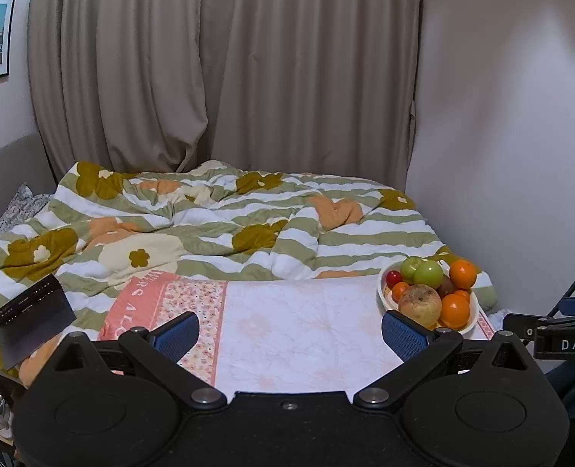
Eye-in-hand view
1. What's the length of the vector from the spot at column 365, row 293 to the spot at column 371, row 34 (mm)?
Just about 1372mm.
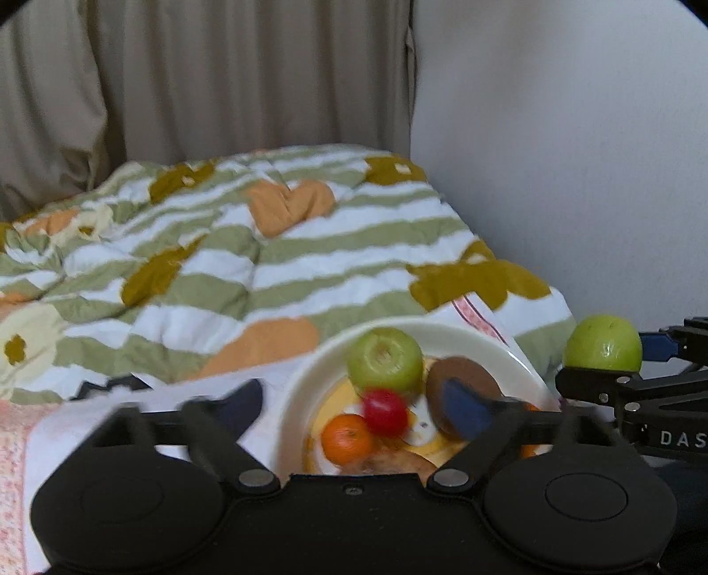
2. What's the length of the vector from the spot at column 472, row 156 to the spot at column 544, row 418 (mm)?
Just about 940mm.
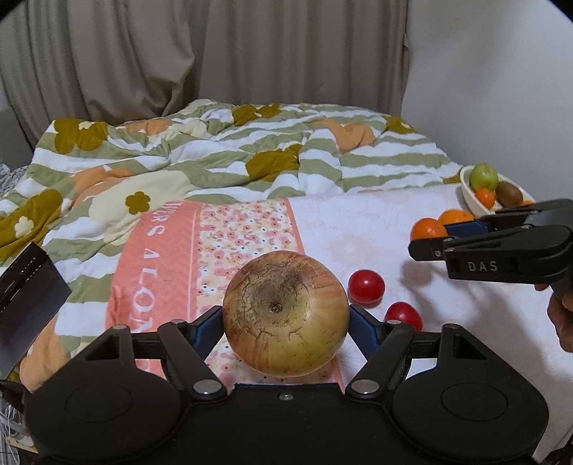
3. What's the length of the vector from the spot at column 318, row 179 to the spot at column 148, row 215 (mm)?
Just about 420mm.
